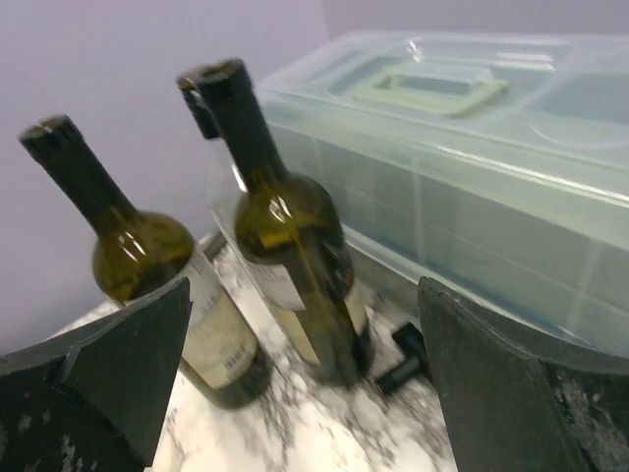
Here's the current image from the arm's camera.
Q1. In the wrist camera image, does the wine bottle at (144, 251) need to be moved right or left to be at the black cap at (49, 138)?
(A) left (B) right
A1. A

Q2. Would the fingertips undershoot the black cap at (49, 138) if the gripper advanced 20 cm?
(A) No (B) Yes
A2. A

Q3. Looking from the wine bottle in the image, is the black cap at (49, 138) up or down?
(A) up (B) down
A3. A

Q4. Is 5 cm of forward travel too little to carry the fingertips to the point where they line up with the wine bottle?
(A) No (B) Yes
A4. B

